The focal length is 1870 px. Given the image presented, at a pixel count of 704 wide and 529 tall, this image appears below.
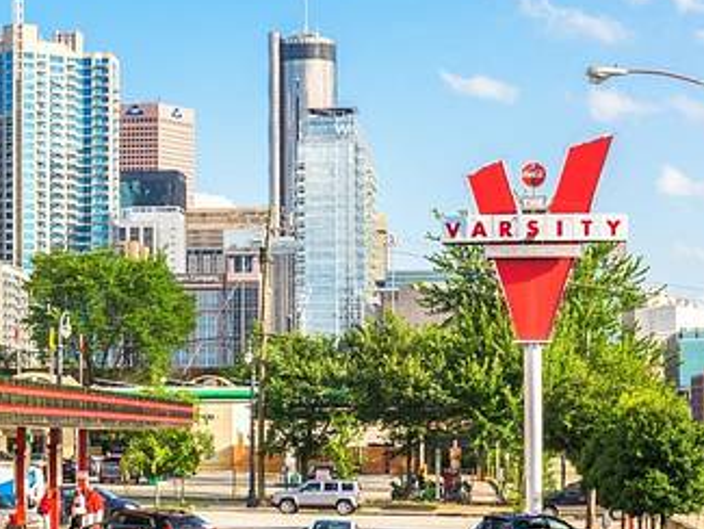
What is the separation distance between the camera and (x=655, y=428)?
2313 inches

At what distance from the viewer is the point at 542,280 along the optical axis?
240 feet

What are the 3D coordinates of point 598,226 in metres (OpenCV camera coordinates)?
(9.46, -1.47, 73.25)

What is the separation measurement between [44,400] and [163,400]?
22517 millimetres

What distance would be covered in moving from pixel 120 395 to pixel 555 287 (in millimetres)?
19690

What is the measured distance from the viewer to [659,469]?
58.1 meters

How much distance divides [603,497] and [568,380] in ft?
61.5

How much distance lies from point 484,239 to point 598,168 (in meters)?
5.18

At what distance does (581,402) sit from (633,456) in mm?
19484

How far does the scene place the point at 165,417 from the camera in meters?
69.9

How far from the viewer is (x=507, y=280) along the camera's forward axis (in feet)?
240

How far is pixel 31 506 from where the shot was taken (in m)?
77.9

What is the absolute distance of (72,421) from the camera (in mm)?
52090

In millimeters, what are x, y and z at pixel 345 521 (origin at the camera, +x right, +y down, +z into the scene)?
(-217, 8098, 59376)

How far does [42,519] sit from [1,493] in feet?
27.9

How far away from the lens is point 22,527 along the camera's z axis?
49.8 metres

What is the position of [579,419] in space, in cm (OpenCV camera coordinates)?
(924, 632, 7772)

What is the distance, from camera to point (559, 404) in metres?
78.8
